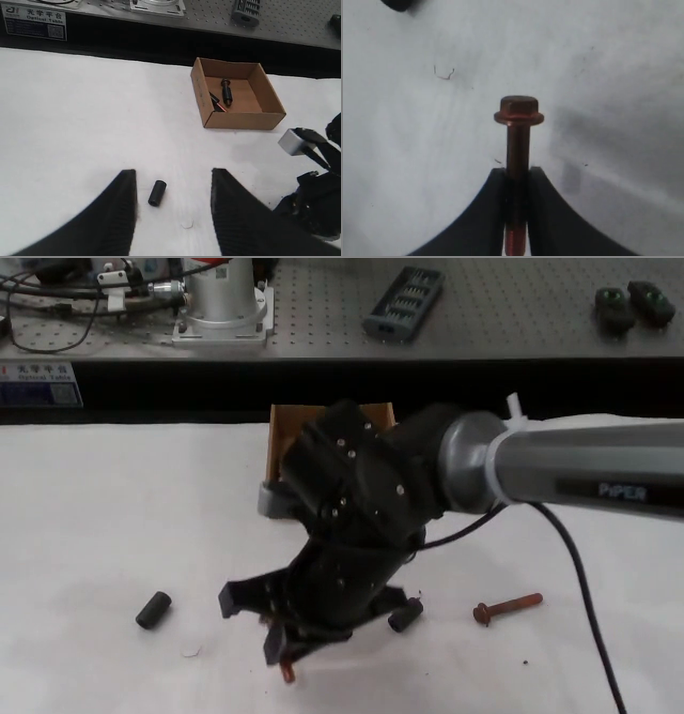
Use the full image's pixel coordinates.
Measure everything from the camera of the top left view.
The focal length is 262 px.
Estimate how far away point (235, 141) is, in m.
0.491
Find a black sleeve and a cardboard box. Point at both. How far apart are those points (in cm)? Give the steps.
Black sleeve: pixel (157, 192), depth ≈ 37.6 cm
Cardboard box: pixel (237, 114), depth ≈ 47.3 cm
Gap in the image plane ≈ 17.8 cm
Depth gap = 47.3 − 37.6 = 9.7 cm
Distance = √(gap in the image plane² + depth gap²) = √(17.8² + 9.7²) = 20.3 cm
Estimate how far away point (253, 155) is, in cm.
47.9
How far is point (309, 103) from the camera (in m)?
0.616
